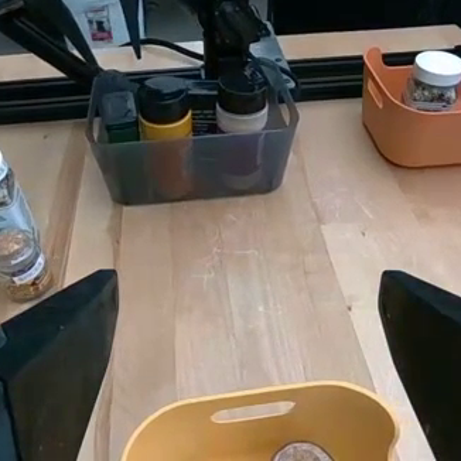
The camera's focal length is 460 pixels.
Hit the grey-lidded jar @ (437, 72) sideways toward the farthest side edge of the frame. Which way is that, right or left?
left

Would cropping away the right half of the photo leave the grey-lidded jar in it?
no

